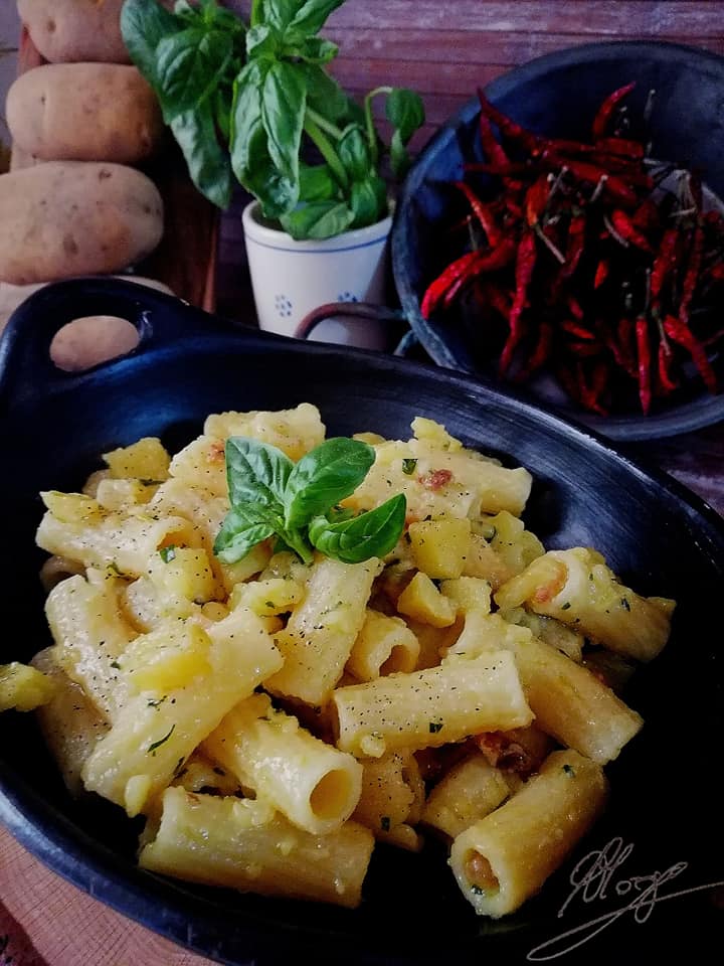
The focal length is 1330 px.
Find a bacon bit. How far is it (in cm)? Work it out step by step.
Pixel: (506, 753)
Endpoints: (475, 736), (534, 770)
Size in pixels = √((534 − 475)² + (770 − 736)²) = 68 px
Actual size ≈ 1.8 cm
Distance = focal length × actual size / size in pixels = 1330 × 1.8 / 68 = 35.2 cm
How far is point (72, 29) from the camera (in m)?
0.571
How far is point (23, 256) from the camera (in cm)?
55.3
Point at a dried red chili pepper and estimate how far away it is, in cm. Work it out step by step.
Pixel: (519, 296)
Endpoints: (505, 371), (530, 231)
Size in pixels = √((530 − 505)² + (371 − 231)²) = 142 px
Actual size ≈ 5.6 cm
Distance = focal length × actual size / size in pixels = 1330 × 5.6 / 142 = 52.5 cm
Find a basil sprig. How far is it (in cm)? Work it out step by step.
Pixel: (305, 502)
Endpoints: (228, 492), (403, 516)
Size in pixels = √((403 − 228)² + (516 − 492)²) = 177 px
Actual size ≈ 4.7 cm
Distance = focal length × actual size / size in pixels = 1330 × 4.7 / 177 = 35.3 cm
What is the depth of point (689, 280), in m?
0.512
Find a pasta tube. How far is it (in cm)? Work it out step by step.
Pixel: (255, 850)
Endpoints: (151, 830), (366, 870)
Size in pixels = √((366 − 151)² + (870 − 830)²) = 219 px
Actual size ≈ 5.3 cm
Distance = focal length × actual size / size in pixels = 1330 × 5.3 / 219 = 32.2 cm
